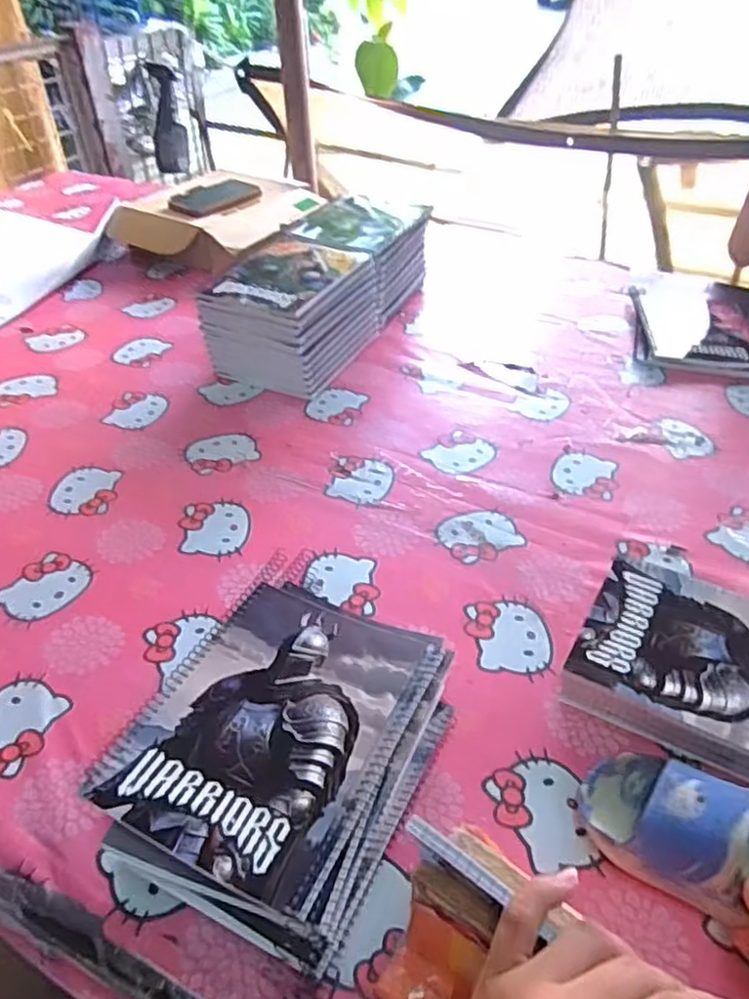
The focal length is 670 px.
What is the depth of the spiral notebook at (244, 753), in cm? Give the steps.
Edges: (368, 619), (201, 882)
True span ~ 21.0 cm
Span in the image = sqrt((368 - 201)**2 + (882 - 619)**2) = 312 px
Depth = focal length * true span / span in the image = 670 * 21.0 / 312 = 45.1 cm
